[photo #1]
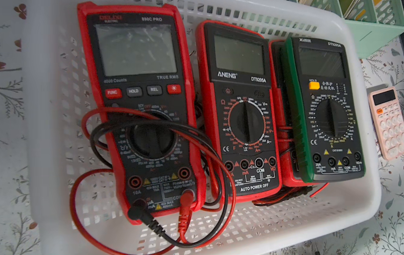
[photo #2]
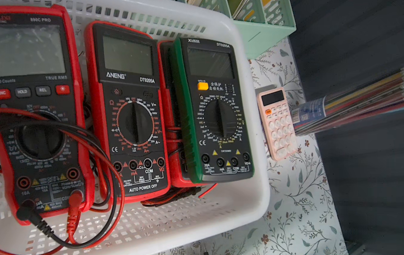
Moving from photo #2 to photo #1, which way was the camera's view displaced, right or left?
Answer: left
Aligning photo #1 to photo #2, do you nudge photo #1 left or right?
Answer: left
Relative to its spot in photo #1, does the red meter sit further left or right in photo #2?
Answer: left
